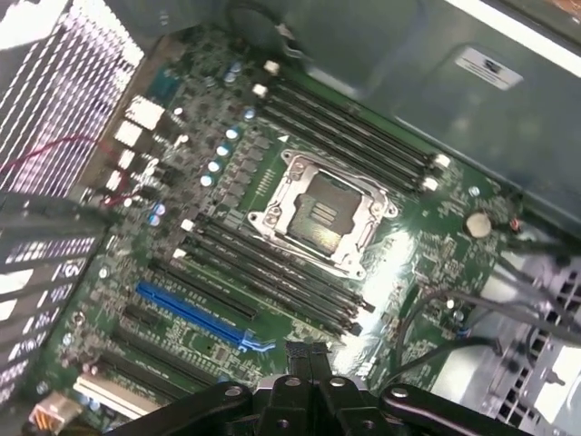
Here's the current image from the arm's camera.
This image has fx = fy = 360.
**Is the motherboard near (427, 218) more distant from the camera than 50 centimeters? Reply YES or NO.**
NO

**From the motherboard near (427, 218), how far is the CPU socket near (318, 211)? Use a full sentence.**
The Euclidean distance from the motherboard near (427, 218) to the CPU socket near (318, 211) measures 8.9 centimeters.

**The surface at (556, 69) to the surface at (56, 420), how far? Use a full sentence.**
The real-world distance between the surface at (556, 69) and the surface at (56, 420) is approximately 36.8 centimeters.

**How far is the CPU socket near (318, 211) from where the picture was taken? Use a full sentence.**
In camera coordinates, the CPU socket near (318, 211) has a depth of 28.4 centimeters.

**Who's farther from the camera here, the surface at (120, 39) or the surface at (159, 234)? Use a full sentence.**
Between the surface at (159, 234) and the surface at (120, 39), the one that lies farther from the camera is the surface at (159, 234).

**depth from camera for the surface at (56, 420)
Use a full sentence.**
Along the camera's viewing axis, the surface at (56, 420) is 25.4 centimeters out.

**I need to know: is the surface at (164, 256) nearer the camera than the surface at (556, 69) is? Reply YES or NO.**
NO

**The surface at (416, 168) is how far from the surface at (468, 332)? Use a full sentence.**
The 3D distance between the surface at (468, 332) and the surface at (416, 168) comes to 13.6 centimeters.

